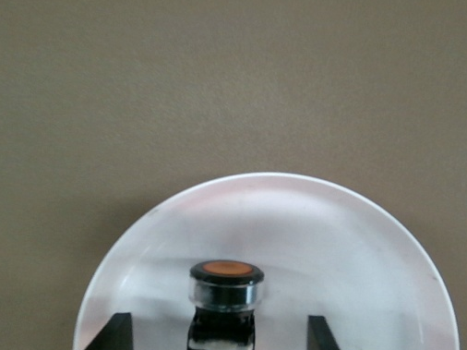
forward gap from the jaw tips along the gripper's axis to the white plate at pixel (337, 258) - 22 mm
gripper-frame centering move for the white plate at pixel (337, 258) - right by 58 mm, then up by 27 mm
